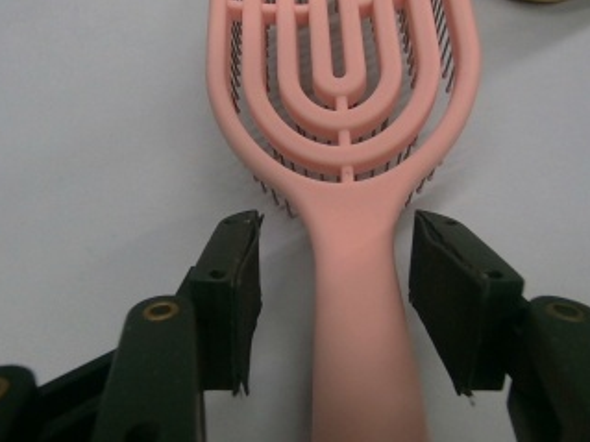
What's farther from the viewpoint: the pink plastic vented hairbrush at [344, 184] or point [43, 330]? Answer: Probably point [43, 330].
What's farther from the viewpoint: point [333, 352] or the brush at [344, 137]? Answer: Probably the brush at [344, 137].
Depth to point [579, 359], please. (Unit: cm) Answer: Estimated at 5.5 cm.
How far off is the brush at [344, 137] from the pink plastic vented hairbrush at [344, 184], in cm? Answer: I'd say 2.0 cm.
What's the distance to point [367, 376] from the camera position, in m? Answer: Somewhere near 0.071 m.
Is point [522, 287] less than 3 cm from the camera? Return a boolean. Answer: false
